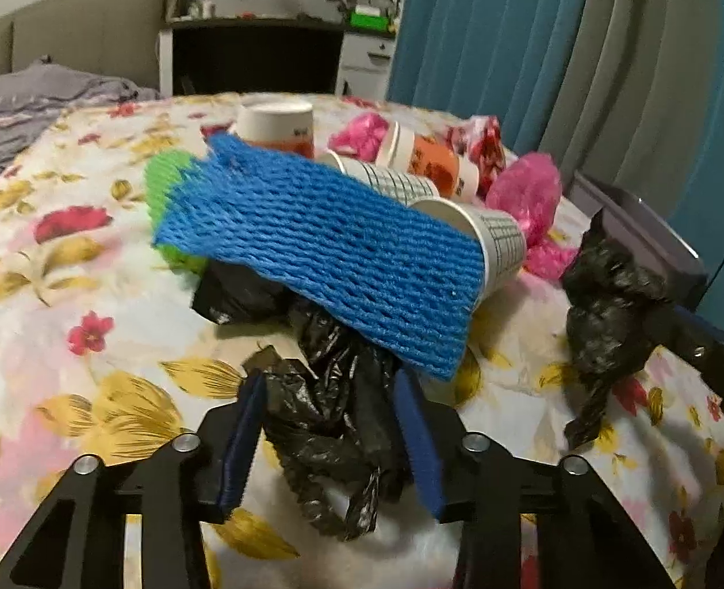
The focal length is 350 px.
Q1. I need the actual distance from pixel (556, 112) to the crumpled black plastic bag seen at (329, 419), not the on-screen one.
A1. ~0.74 m

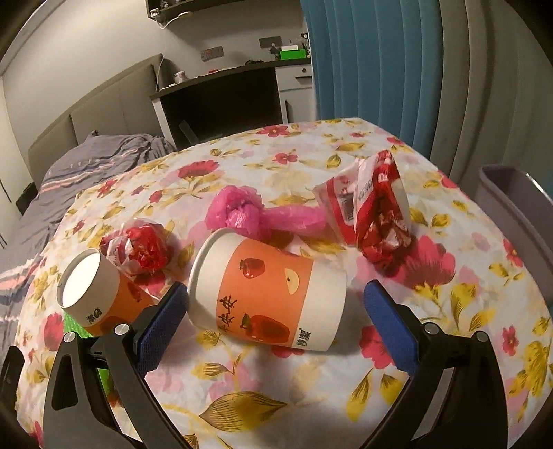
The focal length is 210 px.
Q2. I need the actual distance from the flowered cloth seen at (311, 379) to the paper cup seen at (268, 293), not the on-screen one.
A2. ~0.07 m

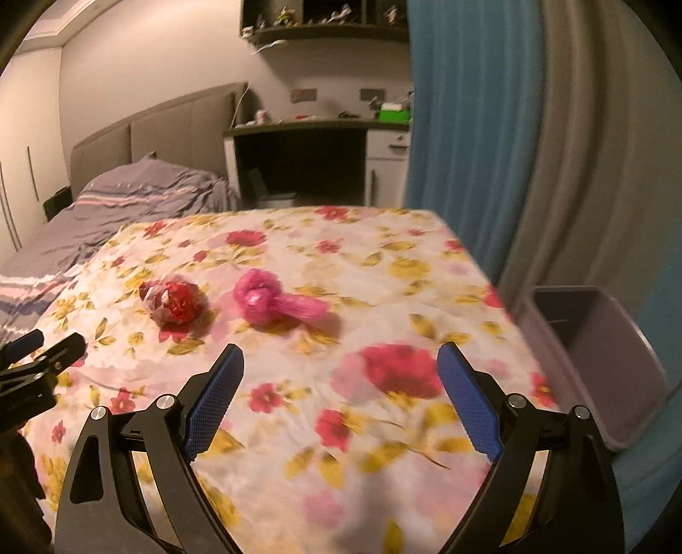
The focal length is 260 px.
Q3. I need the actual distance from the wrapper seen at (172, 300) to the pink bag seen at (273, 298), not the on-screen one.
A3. ~0.12 m

